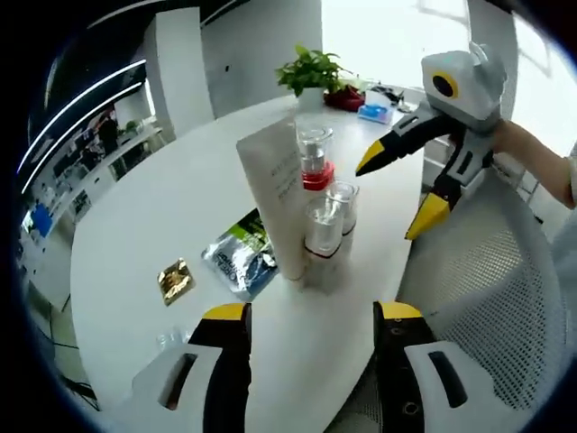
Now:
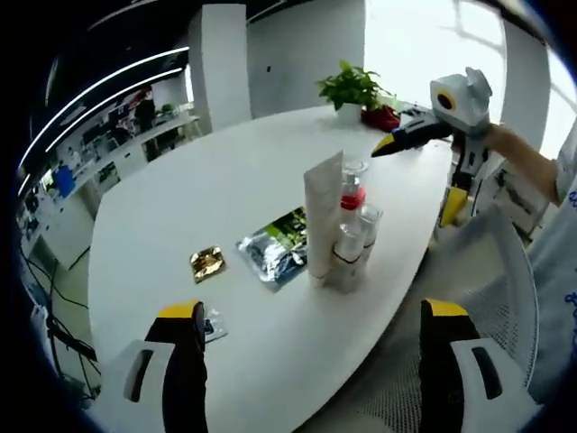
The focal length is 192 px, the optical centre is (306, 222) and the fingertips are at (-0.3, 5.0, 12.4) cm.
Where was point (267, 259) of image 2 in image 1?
[236, 265]
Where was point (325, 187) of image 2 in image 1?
[274, 160]
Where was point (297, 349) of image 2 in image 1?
[284, 368]
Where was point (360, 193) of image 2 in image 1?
[327, 168]
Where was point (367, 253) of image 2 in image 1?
[348, 243]
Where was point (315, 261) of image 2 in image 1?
[285, 259]
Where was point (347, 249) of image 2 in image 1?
[321, 240]
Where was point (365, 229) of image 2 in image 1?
[340, 212]
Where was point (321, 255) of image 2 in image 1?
[290, 252]
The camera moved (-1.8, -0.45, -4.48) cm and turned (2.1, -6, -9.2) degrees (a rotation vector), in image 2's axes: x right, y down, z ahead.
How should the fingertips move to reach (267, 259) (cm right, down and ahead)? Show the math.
Match in image 1: (236, 265)
Lens distortion: too large to triangulate
Estimated depth ≈ 30.1 cm
Right of the camera ≈ -6.3 cm
Down from the camera ≈ 5.9 cm
From the fingertips = (right, down, depth) - fingertips = (-6.3, 5.9, 30.1) - (-0.3, 5.0, 12.4) = (-6.0, 0.9, 17.7) cm
Between the fingers? no
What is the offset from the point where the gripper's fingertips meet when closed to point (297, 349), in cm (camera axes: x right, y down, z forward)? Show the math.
Match in image 1: (284, 368)
Lens distortion: too large to triangulate
Estimated depth ≈ 19.9 cm
Right of the camera ≈ -1.1 cm
Down from the camera ≈ 15.7 cm
From the fingertips = (right, down, depth) - fingertips = (-1.1, 15.7, 19.9) - (-0.3, 5.0, 12.4) = (-0.8, 10.7, 7.5) cm
Between the fingers? no
